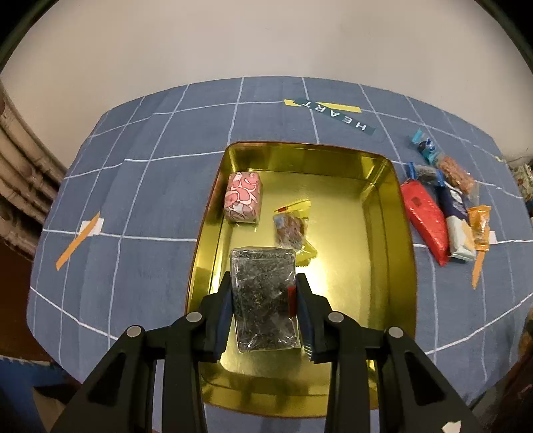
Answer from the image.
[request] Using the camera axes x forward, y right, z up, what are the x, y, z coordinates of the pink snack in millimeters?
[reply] (195, -21, 34)
